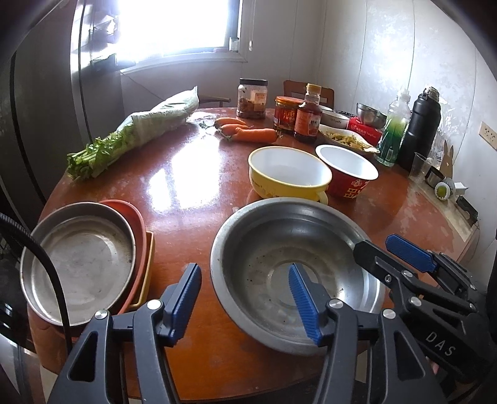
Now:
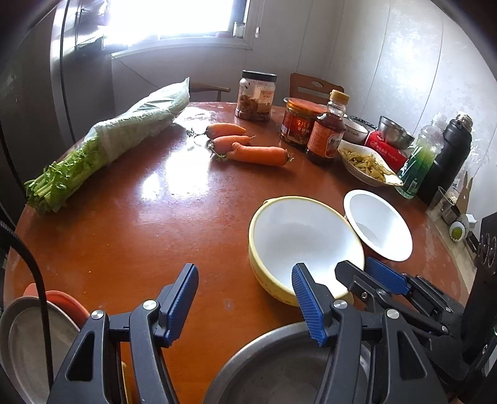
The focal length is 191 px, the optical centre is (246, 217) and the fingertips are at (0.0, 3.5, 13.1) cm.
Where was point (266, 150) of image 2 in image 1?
[261, 131]
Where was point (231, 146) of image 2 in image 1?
[235, 130]
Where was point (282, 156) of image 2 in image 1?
[273, 134]
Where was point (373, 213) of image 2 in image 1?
[344, 159]
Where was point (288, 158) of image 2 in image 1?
[278, 135]
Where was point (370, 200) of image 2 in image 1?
[339, 151]
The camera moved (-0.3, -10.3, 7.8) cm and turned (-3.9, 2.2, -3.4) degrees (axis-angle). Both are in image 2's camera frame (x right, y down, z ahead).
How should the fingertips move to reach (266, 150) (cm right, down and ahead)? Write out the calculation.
Match in image 1: (261, 131)
Lens distortion: too large to triangulate
Estimated depth ≈ 29.5 cm
Right of the camera ≈ 3.3 cm
Down from the camera ≈ -10.8 cm
Offset = (right, down, depth) - fingertips = (3.3, -10.8, 29.5) - (0.0, 3.5, 13.1) = (3.3, -14.3, 16.4) cm
Is that point where the fingertips would close? no
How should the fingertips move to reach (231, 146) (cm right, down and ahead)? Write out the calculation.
Match in image 1: (235, 130)
Lens distortion: too large to triangulate
Estimated depth ≈ 30.2 cm
Right of the camera ≈ -2.4 cm
Down from the camera ≈ -11.7 cm
Offset = (right, down, depth) - fingertips = (-2.4, -11.7, 30.2) - (0.0, 3.5, 13.1) = (-2.4, -15.2, 17.1) cm
Is that point where the fingertips would close? no
